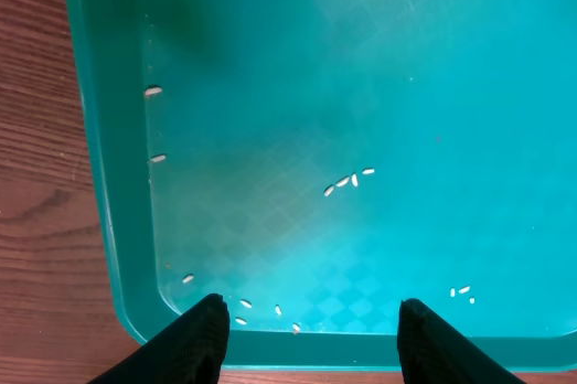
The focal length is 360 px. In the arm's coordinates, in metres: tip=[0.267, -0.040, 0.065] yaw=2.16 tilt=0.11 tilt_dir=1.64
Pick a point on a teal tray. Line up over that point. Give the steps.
Teal tray: pixel (479, 89)
Going straight down, the gripper lands at: (298, 184)
Offset right in the picture ≈ 0.073 m
Offset up in the picture ≈ 0.040 m
Picture right, in the arm's axes = (cos(yaw), sin(yaw)) = (cos(2.16), sin(2.16)) = (-0.556, 0.831)
Picture up, in the arm's axes = (-sin(yaw), cos(yaw)) = (-0.831, -0.556)
Move = offset right × picture right + offset up × picture up = 0.073 × (-0.556, 0.831) + 0.040 × (-0.831, -0.556) = (-0.074, 0.038) m
New position = tip + move = (0.267, -0.040) + (-0.074, 0.038) = (0.193, -0.002) m
Length of the move = √((-0.074)² + 0.038²) = 0.083 m
Already lined up (within 0.02 m)? 0.083 ≥ 0.02, so no
